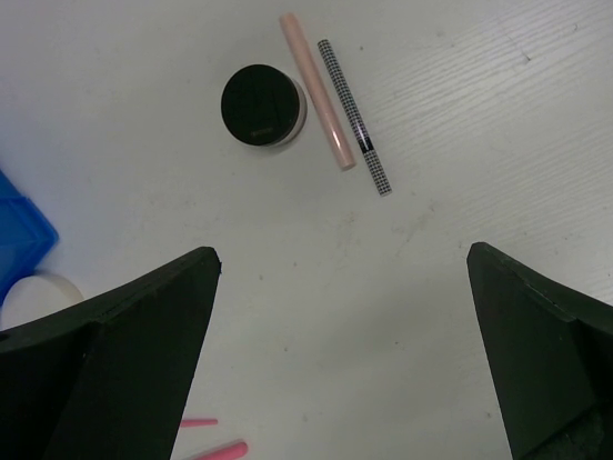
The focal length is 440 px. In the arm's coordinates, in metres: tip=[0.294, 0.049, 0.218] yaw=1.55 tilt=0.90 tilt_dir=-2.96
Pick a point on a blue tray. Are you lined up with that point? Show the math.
Blue tray: pixel (28, 237)
Going straight down, the gripper lands at: (411, 221)
Error right in the picture ≈ -0.331 m
Error up in the picture ≈ -0.014 m
Picture right, in the arm's axes = (cos(yaw), sin(yaw)) = (cos(1.55), sin(1.55)) = (0.021, 1.000)
Picture up, in the arm's axes = (-sin(yaw), cos(yaw)) = (-1.000, 0.021)
Move = error right × picture right + error up × picture up = -0.331 × (0.021, 1.000) + (-0.014) × (-1.000, 0.021) = (0.007, -0.331) m
Goal = tip + move = (0.294, 0.049) + (0.007, -0.331) = (0.301, -0.282) m
Distance to move = √(0.007² + (-0.331)²) = 0.331 m
Lined up (within 0.02 m)? 0.331 ≥ 0.02, so no
